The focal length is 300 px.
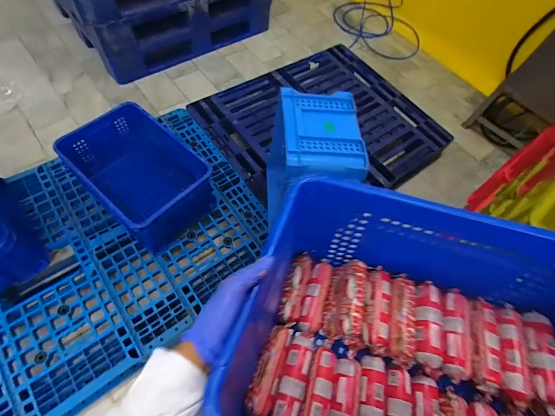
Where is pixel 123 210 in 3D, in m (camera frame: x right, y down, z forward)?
(-0.657, 0.009, 1.266)

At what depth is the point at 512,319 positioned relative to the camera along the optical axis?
486mm

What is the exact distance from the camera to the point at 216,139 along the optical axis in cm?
147.8

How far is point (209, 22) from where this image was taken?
179.0 centimetres

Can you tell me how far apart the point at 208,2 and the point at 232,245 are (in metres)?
1.421

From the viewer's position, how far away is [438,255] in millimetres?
561

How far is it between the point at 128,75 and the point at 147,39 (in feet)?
0.764

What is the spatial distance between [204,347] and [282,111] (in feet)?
2.577

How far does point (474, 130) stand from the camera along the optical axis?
1.893 meters

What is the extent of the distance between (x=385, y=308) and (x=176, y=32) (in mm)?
1869

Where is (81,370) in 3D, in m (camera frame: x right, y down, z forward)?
(-0.645, 0.534, 0.977)

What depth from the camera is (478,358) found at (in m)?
0.463

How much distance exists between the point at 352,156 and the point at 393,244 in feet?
1.163

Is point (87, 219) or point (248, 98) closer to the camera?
point (87, 219)

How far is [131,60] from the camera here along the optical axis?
1.684 metres

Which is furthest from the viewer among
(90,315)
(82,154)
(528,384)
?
(82,154)

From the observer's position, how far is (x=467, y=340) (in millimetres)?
476

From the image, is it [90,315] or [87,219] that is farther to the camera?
[87,219]

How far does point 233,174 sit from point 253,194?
0.140 meters

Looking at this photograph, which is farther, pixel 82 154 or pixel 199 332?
pixel 82 154

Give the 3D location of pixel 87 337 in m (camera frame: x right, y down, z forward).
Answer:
(-0.655, 0.446, 1.025)

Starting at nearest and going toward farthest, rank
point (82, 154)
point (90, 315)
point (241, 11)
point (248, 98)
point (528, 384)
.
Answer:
point (528, 384)
point (90, 315)
point (82, 154)
point (248, 98)
point (241, 11)

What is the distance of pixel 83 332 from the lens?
1.033 meters
